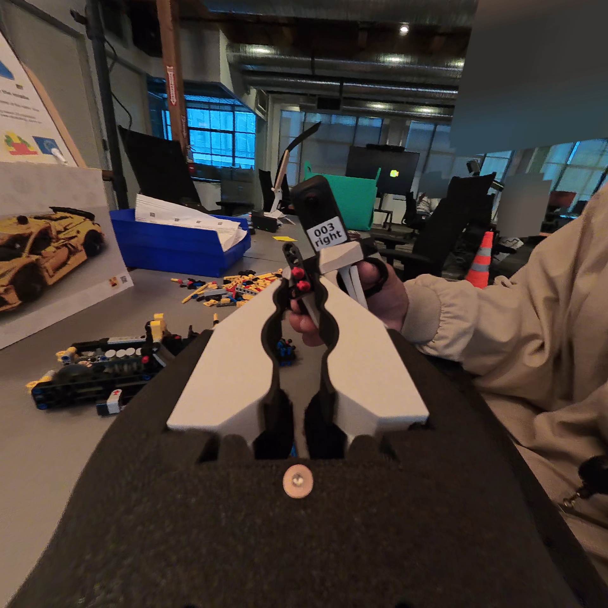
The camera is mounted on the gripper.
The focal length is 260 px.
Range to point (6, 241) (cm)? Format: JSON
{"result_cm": 28.7}
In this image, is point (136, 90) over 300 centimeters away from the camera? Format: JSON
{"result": true}
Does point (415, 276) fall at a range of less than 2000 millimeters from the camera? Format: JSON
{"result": true}
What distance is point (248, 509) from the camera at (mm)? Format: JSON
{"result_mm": 46}
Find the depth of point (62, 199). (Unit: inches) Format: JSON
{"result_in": 13.6}
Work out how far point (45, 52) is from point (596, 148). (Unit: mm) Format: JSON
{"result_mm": 8621}
